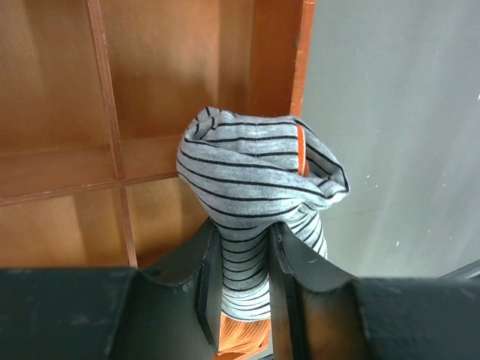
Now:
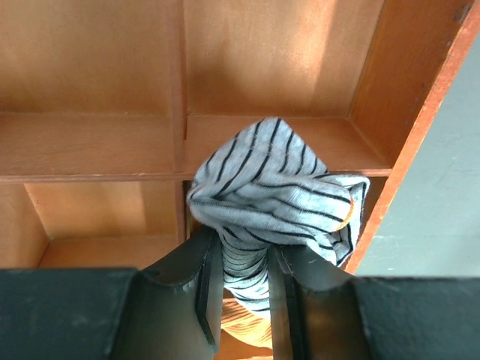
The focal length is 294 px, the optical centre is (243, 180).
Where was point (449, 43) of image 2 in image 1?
[294, 59]
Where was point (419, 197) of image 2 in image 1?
hidden
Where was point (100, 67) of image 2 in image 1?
[30, 108]
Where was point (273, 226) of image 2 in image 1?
moved
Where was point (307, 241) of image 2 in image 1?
moved
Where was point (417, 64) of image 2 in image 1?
[281, 77]
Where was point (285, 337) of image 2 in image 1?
on the gripper
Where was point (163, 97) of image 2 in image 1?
[92, 128]
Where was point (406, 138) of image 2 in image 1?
hidden
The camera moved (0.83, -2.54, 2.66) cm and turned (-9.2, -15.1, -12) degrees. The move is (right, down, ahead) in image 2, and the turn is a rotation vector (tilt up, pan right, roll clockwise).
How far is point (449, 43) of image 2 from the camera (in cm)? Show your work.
In image 1: (294, 59)
Lens distortion: small
With the camera's turn undone = (294, 59) rotated by (9.2, 15.1, 12) degrees = (424, 8)
Parallax in y = 8 - 43 = -35 px
Pixels from centre = 8 - 180 = -172 px
Depth = (focal length * move down - pixels from centre * move ahead) / parallax = (294 * (-2.54) - (-172) * 2.66) / (-35) = (-746.76 - (-457.52)) / (-35) = -289.24 / (-35) = 8.3 cm
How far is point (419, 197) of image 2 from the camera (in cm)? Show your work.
In image 1: hidden, so can't triangulate
Depth by eye ~ 19.5 cm
